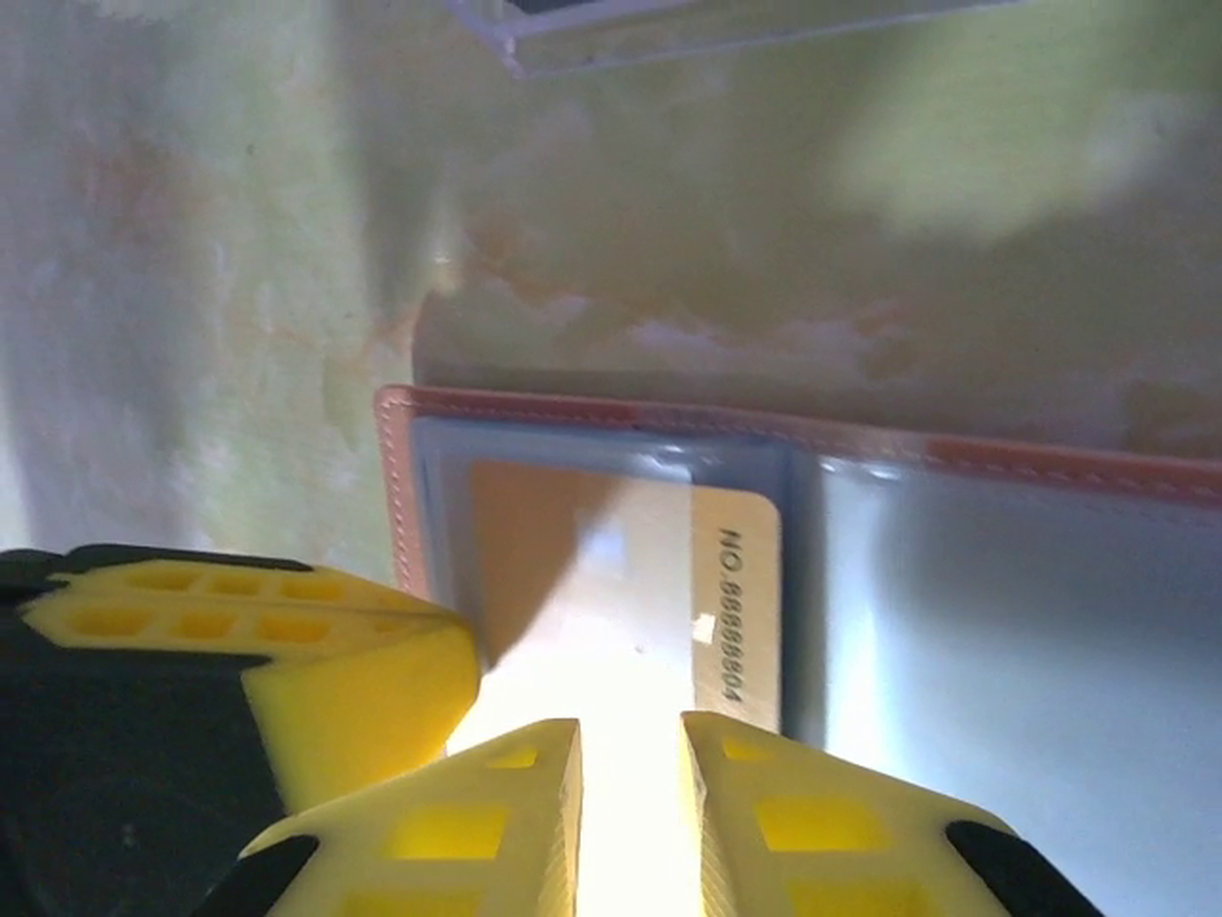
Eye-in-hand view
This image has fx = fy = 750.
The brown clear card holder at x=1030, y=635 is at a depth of 3.4 inches.
